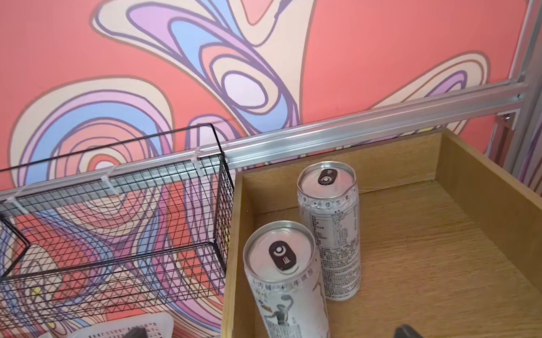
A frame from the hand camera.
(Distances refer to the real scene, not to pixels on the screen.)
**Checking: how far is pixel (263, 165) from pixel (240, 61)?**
Approximately 15.2 cm.

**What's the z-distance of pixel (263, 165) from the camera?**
Approximately 44.6 cm.

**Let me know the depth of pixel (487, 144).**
Approximately 43.6 cm.

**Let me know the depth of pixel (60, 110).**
Approximately 40.0 cm.

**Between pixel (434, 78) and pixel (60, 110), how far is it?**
Approximately 53.8 cm.

